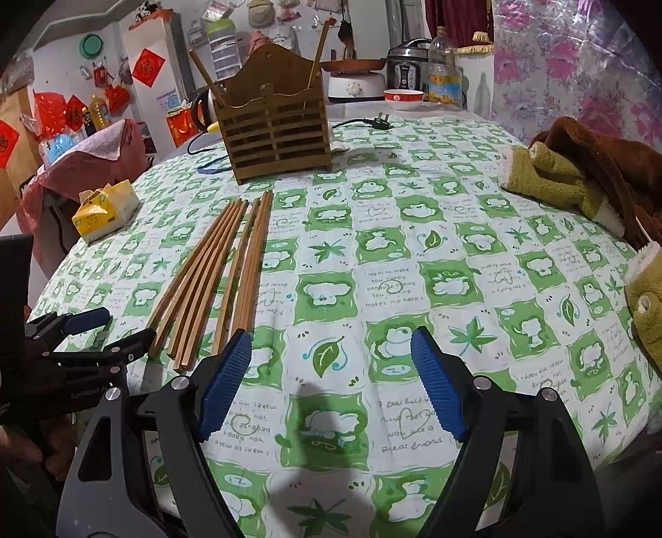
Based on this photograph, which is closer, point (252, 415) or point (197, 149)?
point (252, 415)

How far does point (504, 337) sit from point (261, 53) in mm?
426

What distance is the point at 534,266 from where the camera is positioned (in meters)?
0.167

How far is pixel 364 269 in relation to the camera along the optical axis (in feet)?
0.635

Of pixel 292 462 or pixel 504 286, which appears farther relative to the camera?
pixel 504 286

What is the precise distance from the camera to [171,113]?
146.3cm

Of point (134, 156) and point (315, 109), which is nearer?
point (315, 109)

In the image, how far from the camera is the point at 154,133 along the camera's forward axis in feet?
6.209

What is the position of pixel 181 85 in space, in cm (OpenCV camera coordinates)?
(-140.6, -168.4, 162.4)

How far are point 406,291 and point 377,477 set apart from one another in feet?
0.399

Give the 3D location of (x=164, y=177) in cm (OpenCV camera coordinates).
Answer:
(-37.4, -19.4, 45.4)

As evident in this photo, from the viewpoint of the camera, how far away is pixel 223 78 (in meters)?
1.583

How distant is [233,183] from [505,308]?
1.222ft

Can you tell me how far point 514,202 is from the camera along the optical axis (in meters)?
0.233

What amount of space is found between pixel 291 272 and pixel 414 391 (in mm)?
128

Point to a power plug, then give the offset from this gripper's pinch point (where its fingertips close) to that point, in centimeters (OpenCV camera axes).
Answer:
(379, 122), offset (9.5, -32.3, 32.2)

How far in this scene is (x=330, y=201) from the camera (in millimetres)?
270

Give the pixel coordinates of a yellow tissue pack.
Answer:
(105, 209)

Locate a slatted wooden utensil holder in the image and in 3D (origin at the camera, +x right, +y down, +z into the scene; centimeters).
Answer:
(277, 132), at (-7.1, -17.4, 29.8)

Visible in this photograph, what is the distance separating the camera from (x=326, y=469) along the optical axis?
97 mm
